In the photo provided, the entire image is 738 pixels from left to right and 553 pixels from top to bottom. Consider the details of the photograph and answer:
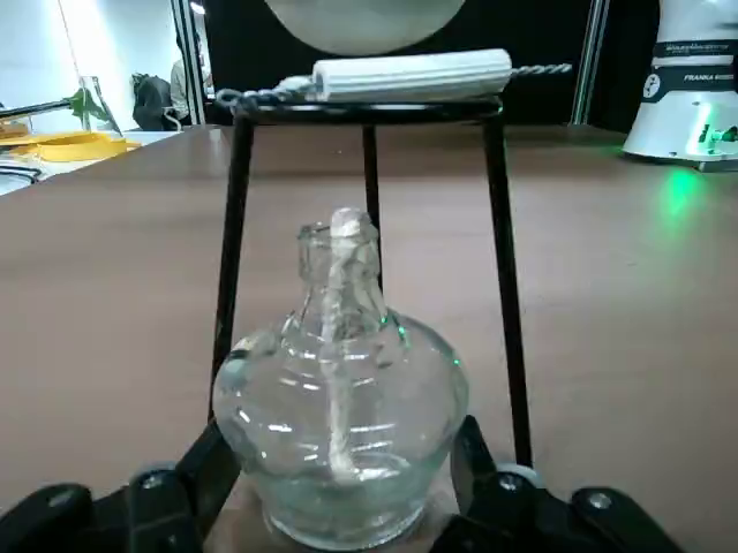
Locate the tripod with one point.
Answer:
(370, 173)

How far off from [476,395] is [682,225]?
14.55 inches

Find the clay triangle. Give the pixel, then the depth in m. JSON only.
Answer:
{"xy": [409, 77], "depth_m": 0.118}

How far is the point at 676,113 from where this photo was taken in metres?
0.705

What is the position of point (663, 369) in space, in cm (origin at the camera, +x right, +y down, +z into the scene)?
(14.7, 4.4, 22.3)

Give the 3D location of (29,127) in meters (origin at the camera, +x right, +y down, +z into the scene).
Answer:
(-0.734, -0.335, 0.953)

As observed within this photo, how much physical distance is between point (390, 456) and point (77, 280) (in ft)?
0.996

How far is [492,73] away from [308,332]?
0.294 ft

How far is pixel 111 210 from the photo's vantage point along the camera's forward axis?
493 millimetres

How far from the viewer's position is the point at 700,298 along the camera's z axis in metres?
0.294

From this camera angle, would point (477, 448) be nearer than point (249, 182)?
Yes

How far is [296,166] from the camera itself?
73.5cm

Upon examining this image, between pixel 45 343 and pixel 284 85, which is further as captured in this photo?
pixel 45 343

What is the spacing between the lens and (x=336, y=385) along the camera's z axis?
0.118 m

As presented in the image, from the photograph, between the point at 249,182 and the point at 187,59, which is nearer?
the point at 249,182

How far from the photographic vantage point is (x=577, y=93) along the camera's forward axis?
1.329 m

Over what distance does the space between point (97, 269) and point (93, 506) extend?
11.43 inches

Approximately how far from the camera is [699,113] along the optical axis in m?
0.689

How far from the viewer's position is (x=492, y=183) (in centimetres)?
13.1

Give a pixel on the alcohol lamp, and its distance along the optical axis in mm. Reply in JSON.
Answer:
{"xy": [341, 404], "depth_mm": 117}
